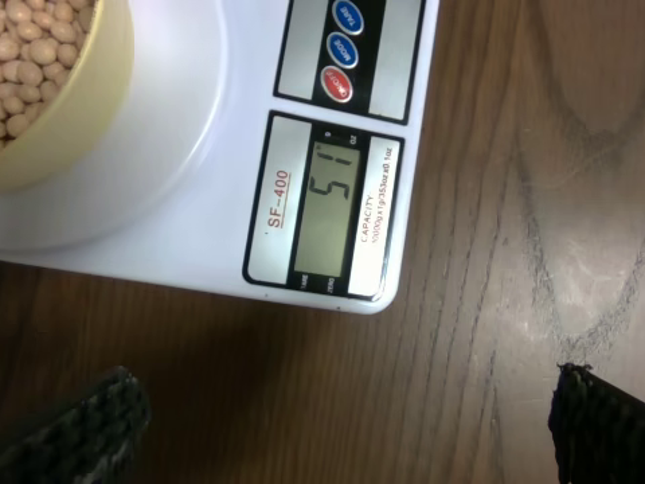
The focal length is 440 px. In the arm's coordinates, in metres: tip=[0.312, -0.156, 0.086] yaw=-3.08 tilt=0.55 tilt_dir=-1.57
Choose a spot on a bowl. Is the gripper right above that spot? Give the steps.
Bowl: pixel (70, 127)
Spot straight below the gripper: (340, 339)
Offset right in the picture ≈ -0.076 m
Offset up in the picture ≈ 0.066 m
Picture right, in the arm's axes = (cos(yaw), sin(yaw)) = (cos(-3.08), sin(-3.08)) = (-0.998, -0.062)
Picture up, in the arm's axes = (-sin(yaw), cos(yaw)) = (0.062, -0.998)
Move = offset right × picture right + offset up × picture up = -0.076 × (-0.998, -0.062) + 0.066 × (0.062, -0.998) = (0.080, -0.061) m
New position = tip + move = (0.312, -0.156) + (0.080, -0.061) = (0.392, -0.217) m
Length of the move = √(0.080² + (-0.061)²) = 0.101 m
Lined up (within 0.02 m)? 0.101 ≥ 0.02, so no
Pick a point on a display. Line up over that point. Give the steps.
Display: pixel (329, 195)
Spot straight below the gripper: (340, 339)
Offset right in the picture ≈ -0.005 m
Offset up in the picture ≈ 0.059 m
Picture right, in the arm's axes = (cos(yaw), sin(yaw)) = (cos(-3.08), sin(-3.08)) = (-0.998, -0.062)
Picture up, in the arm's axes = (-sin(yaw), cos(yaw)) = (0.062, -0.998)
Move = offset right × picture right + offset up × picture up = -0.005 × (-0.998, -0.062) + 0.059 × (0.062, -0.998) = (0.009, -0.059) m
New position = tip + move = (0.312, -0.156) + (0.009, -0.059) = (0.321, -0.215) m
Length of the move = √(0.009² + (-0.059)²) = 0.060 m
Lined up before the move (within 0.02 m)? 0.060 ≥ 0.02, so no
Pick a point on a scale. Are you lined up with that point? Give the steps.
Scale: pixel (237, 192)
Spot straight below the gripper: (340, 339)
Offset right in the picture ≈ -0.040 m
Offset up in the picture ≈ 0.059 m
Picture right, in the arm's axes = (cos(yaw), sin(yaw)) = (cos(-3.08), sin(-3.08)) = (-0.998, -0.062)
Picture up, in the arm's axes = (-sin(yaw), cos(yaw)) = (0.062, -0.998)
Move = offset right × picture right + offset up × picture up = -0.040 × (-0.998, -0.062) + 0.059 × (0.062, -0.998) = (0.044, -0.056) m
New position = tip + move = (0.312, -0.156) + (0.044, -0.056) = (0.356, -0.212) m
Length of the move = √(0.044² + (-0.056)²) = 0.071 m
Lined up (within 0.02 m)? 0.071 ≥ 0.02, so no
